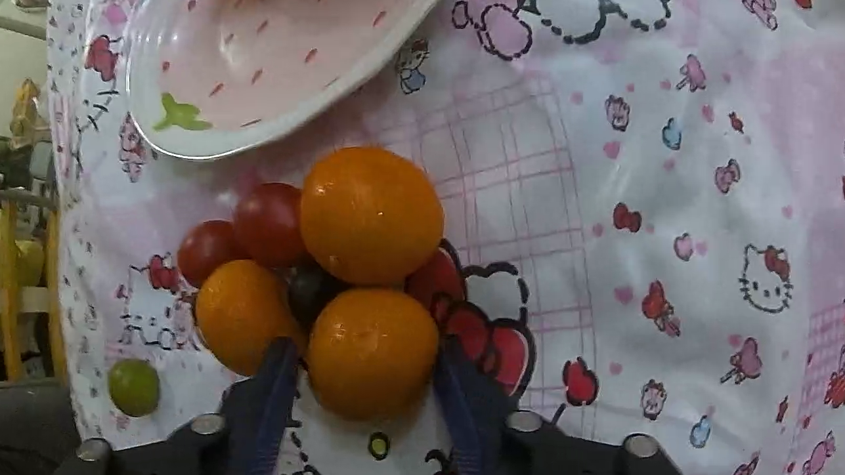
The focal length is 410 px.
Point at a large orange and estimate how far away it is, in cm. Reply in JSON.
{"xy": [373, 215], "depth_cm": 10.8}
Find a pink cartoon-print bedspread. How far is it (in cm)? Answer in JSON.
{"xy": [650, 103], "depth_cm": 9.0}
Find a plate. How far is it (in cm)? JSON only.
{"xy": [226, 70], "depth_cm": 19.1}
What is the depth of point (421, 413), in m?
0.119
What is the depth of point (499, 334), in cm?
11.4
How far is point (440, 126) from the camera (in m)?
0.127
